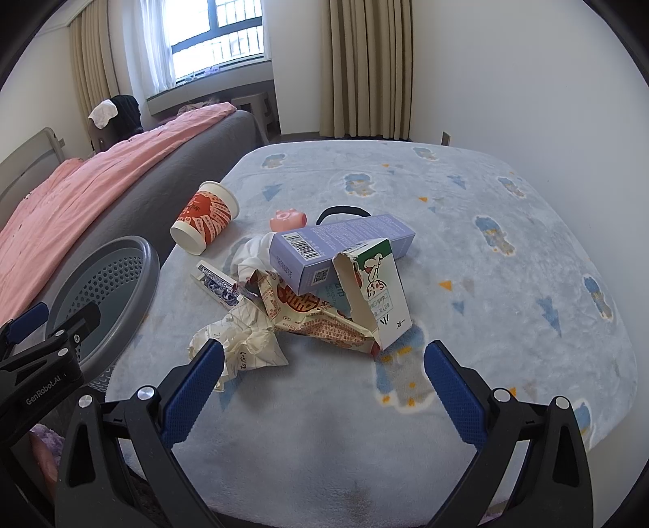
Q: For this image, is the camera closer to the card pack at pixel column 217, row 286 or not, when compared with the surface at column 484, row 429? True or false?
A: false
Q: What is the range offset of the surface at column 390, row 98 behind the red printed wrapper at pixel column 321, row 321? In mm, please. Just the number.
A: 1302
Q: Which one is less deep in the scene, the white cloth at pixel column 254, row 256 or the pink pig toy at pixel column 290, row 217?
A: white cloth
Q: The surface at column 484, row 429 is how far from the card pack at pixel column 217, row 286? In mm, please. Just the number.
A: 248
Q: What's the length of the vector from the blue blanket-covered table at pixel column 507, row 284 to the red printed wrapper at pixel column 321, row 321? In mm, please. Just the number.
A: 224
